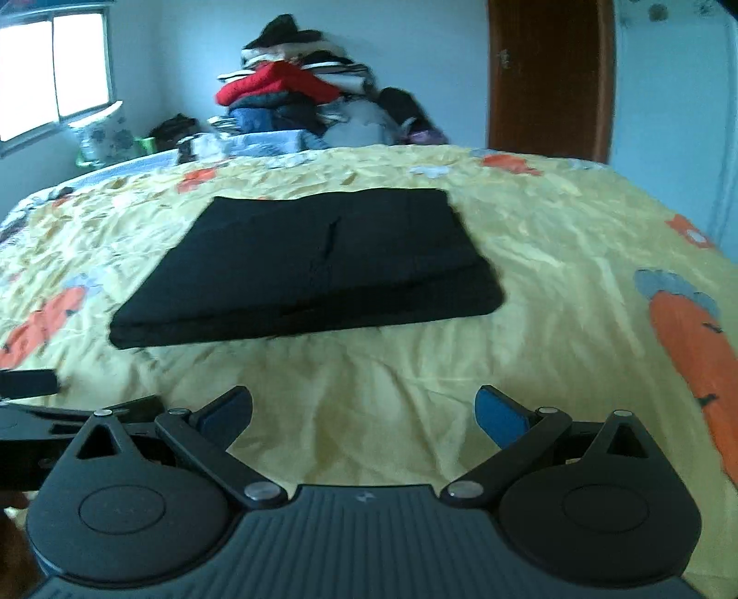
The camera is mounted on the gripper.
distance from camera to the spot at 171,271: 24.5 cm
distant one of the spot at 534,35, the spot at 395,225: the spot at 534,35
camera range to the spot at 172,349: 20.2 cm
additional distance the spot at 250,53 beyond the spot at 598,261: 136.6 cm
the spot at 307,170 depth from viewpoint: 51.7 cm
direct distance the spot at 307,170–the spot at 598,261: 43.7 cm
